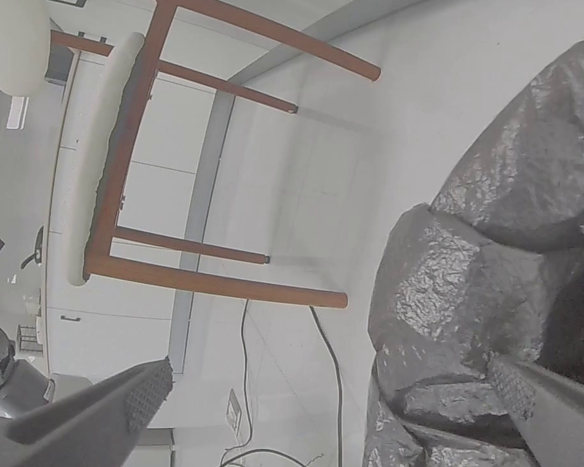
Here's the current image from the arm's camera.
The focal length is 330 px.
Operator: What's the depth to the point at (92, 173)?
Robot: The depth is 34.9 centimetres.
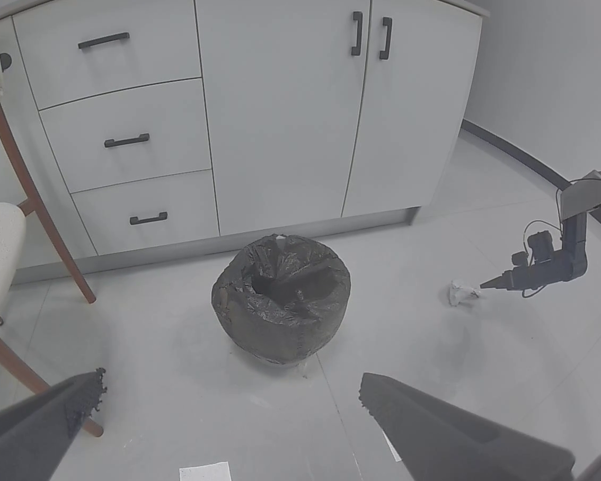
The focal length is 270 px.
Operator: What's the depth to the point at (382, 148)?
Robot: The depth is 79.8 centimetres.
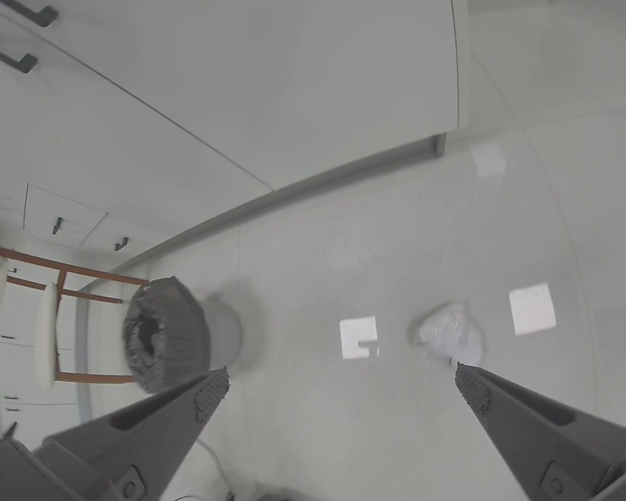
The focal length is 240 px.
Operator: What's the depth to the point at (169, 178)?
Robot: The depth is 43.0 centimetres.
